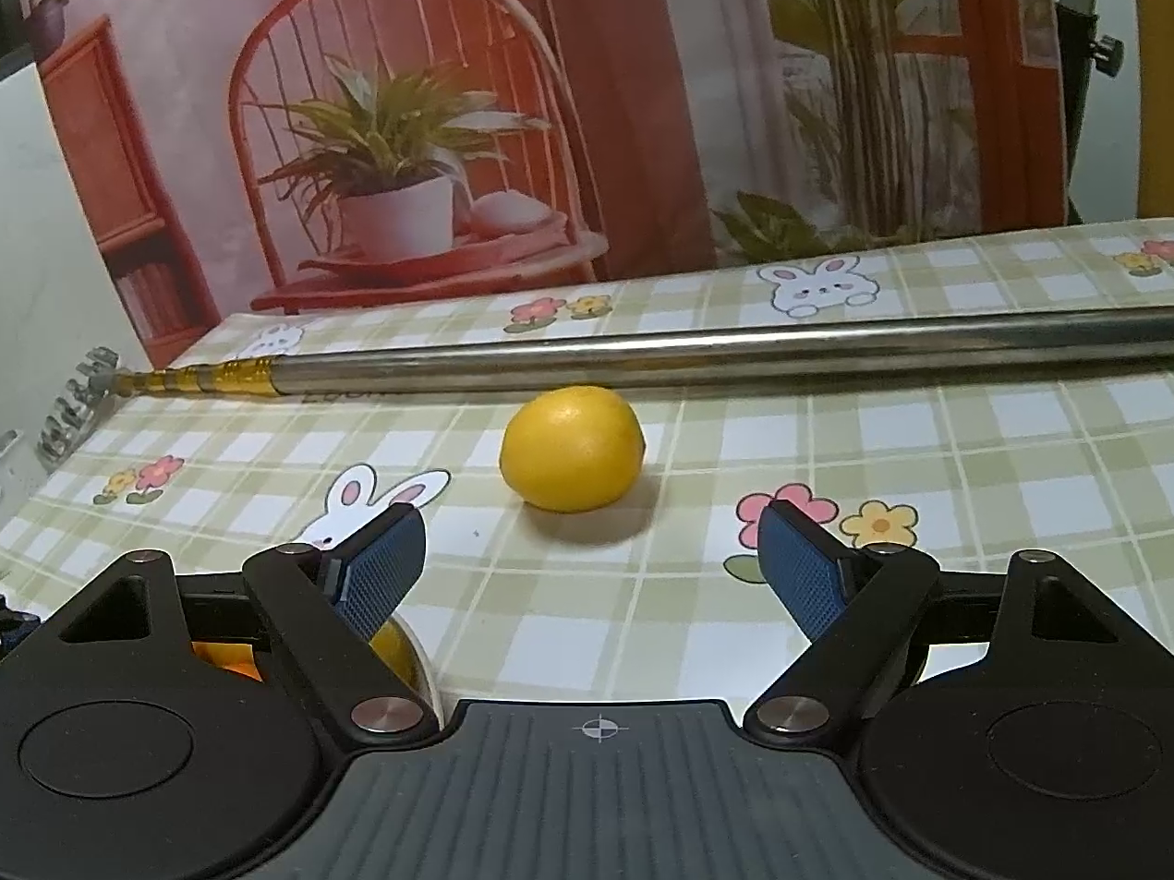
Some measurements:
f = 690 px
(1) Can the hand, opened 10 cm, get around the loose lemon at (x=573, y=447)?
Solution: Yes.
(2) farther from camera: the long metal pole at (x=716, y=352) or the loose lemon at (x=573, y=447)?
Solution: The long metal pole.
(3) What is the distance between the camera and the checked tablecloth at (x=993, y=499)?
Solution: 23.9 cm.
